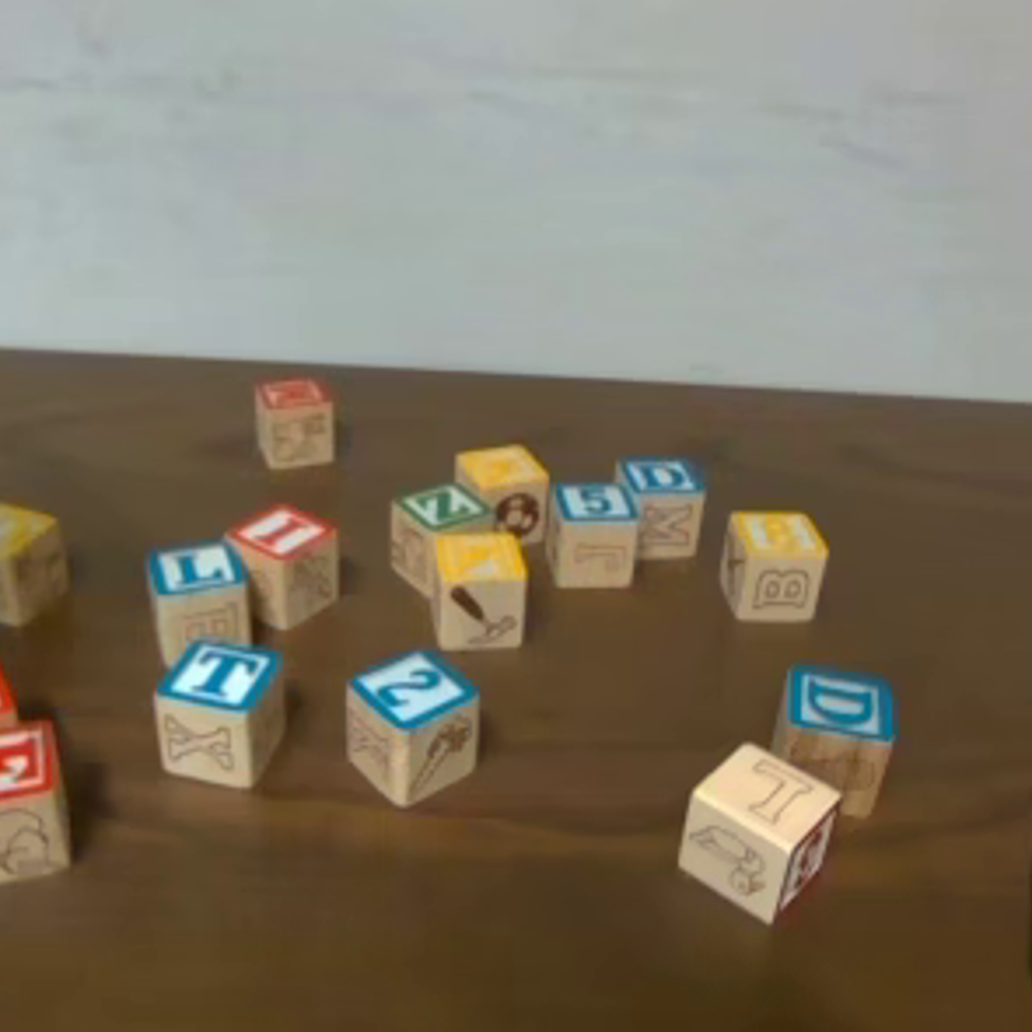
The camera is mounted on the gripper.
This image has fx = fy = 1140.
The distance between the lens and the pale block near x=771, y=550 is 416 millimeters.
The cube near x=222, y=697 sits 332 millimeters from the camera.
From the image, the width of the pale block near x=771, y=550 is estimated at 36 millimeters.
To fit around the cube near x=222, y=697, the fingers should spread 40 millimeters.
